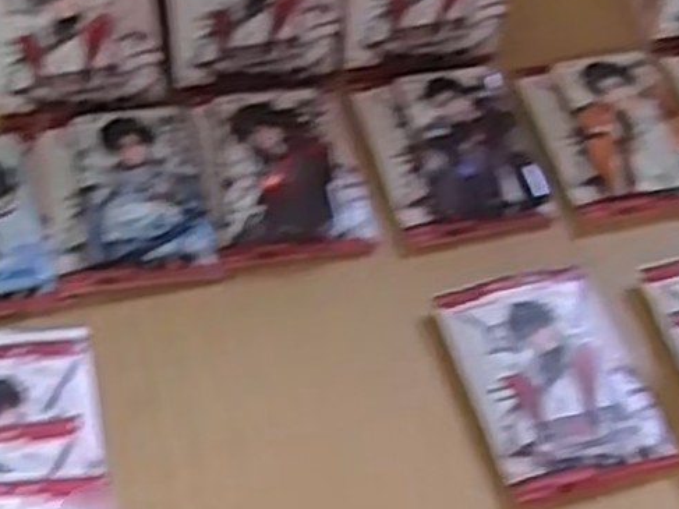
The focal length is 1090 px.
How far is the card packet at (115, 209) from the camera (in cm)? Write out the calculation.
Edges: (102, 113), (138, 282)
True size ≈ 7.9 cm
Size in the image = √((138 − 102)² + (282 − 113)²) = 173 px
Depth = focal length × true size ÷ size in the image = 1090 × 7.9 ÷ 173 = 49.8 cm
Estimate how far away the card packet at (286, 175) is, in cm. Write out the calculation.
Edges: (274, 91), (309, 255)
True size ≈ 7.9 cm
Size in the image = √((309 − 274)² + (255 − 91)²) = 168 px
Depth = focal length × true size ÷ size in the image = 1090 × 7.9 ÷ 168 = 51.3 cm
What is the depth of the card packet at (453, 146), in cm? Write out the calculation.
Edges: (425, 72), (484, 236)
True size ≈ 8.4 cm
Size in the image = √((484 − 425)² + (236 − 72)²) = 174 px
Depth = focal length × true size ÷ size in the image = 1090 × 8.4 ÷ 174 = 52.6 cm
